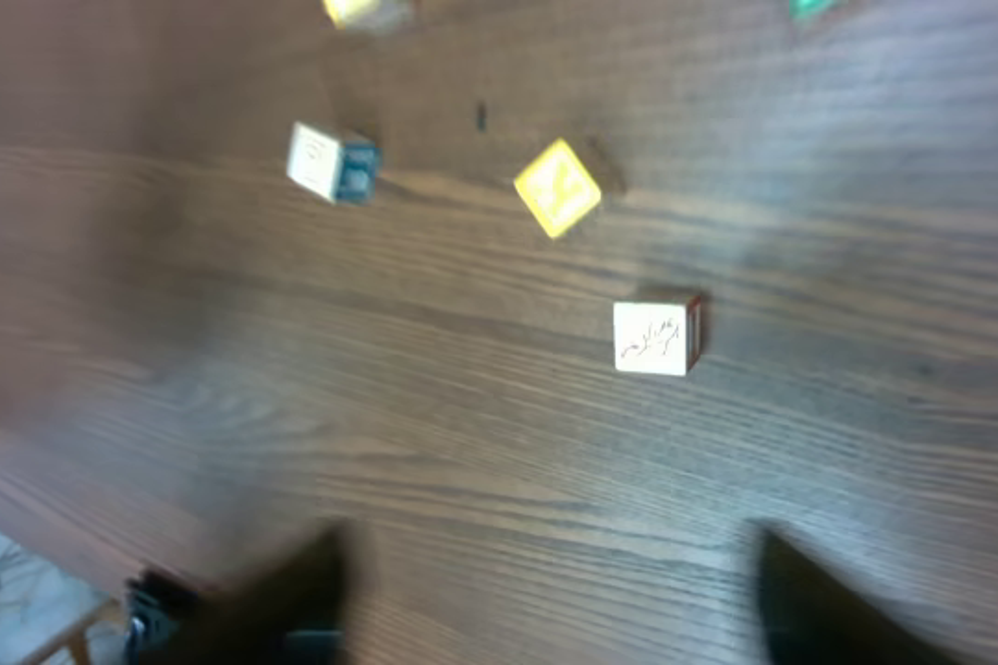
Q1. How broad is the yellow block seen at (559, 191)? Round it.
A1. 3cm

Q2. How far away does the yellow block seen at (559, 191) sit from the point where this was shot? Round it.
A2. 25cm

